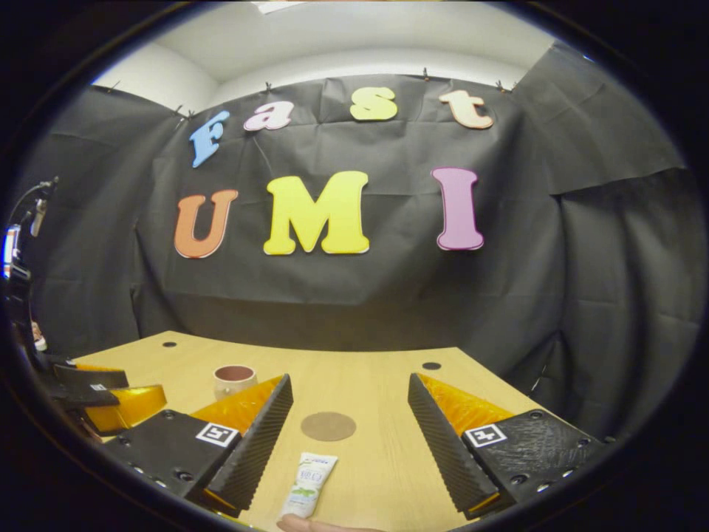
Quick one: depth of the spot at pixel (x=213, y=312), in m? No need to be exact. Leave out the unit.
0.72

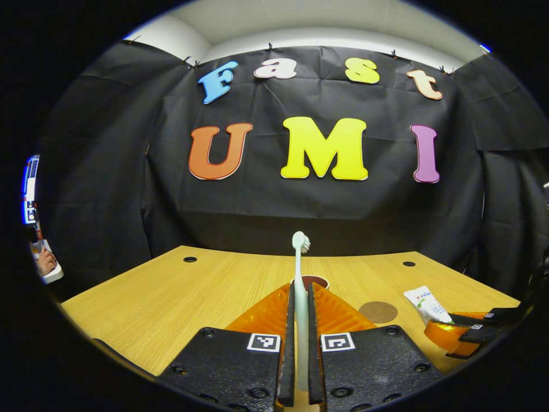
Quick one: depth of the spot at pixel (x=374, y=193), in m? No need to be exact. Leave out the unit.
0.62

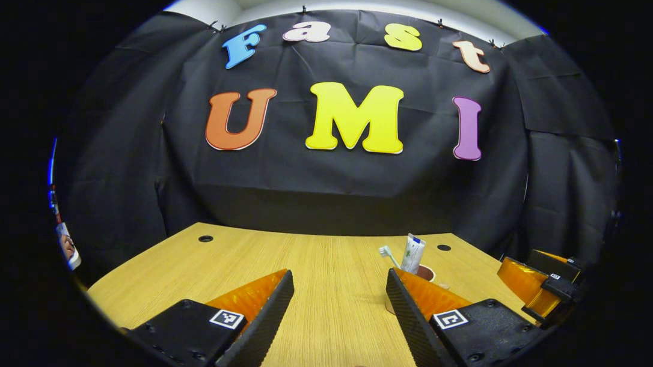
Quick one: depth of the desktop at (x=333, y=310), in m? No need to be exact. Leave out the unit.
0.29

